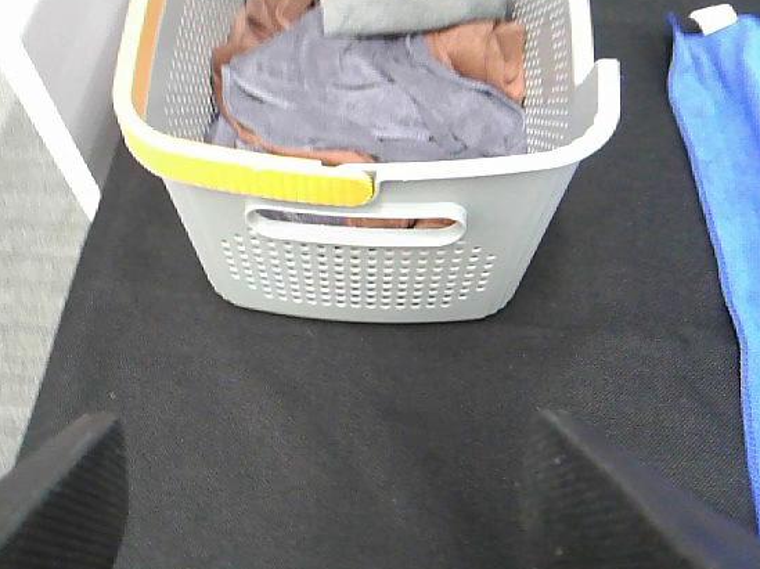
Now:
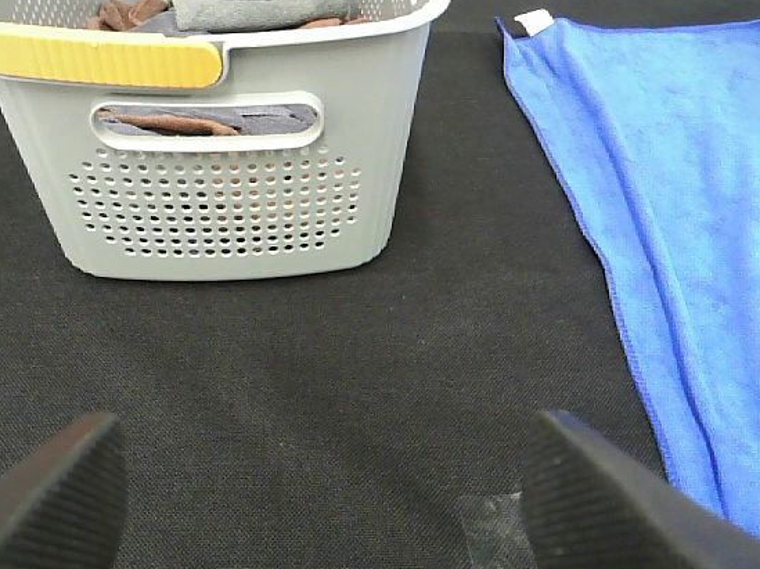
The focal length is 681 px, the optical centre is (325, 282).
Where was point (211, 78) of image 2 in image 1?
[361, 200]
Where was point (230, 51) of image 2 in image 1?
[382, 183]
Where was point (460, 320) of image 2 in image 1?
[578, 388]
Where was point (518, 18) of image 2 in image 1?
[694, 15]
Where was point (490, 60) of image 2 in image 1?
[654, 62]
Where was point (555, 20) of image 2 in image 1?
[739, 17]
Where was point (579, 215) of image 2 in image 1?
[723, 275]
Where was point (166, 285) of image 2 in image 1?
[298, 317]
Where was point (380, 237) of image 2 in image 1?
[506, 296]
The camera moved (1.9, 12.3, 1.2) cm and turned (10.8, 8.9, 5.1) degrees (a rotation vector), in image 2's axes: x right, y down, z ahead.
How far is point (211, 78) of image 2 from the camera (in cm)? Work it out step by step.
Match in image 1: (361, 200)
Lens distortion: small
Without the rotation = (361, 200) rotated by (-10.8, -8.9, -5.1) degrees = (253, 331)
Disparity in y = 331 - 78 = 253 px
Pixels from centre = 331 - 282 = 49 px
Depth = (focal length * move down - pixels from centre * move ahead) / disparity = (681 * 12.3 - 49 * 1.2) / 253 = (8376.3 - 58.8) / 253 = 8317.5 / 253 = 32.9 cm
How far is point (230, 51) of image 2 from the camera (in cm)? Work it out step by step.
Match in image 1: (382, 183)
Lens distortion: small
Without the rotation = (382, 183) rotated by (-10.8, -8.9, -5.1) degrees = (273, 312)
Disparity in y = 312 - 51 = 261 px
Pixels from centre = 312 - 282 = 30 px
Depth = (focal length * move down - pixels from centre * move ahead) / disparity = (681 * 12.3 - 30 * 1.2) / 261 = (8376.3 - 36) / 261 = 8340.3 / 261 = 32.0 cm
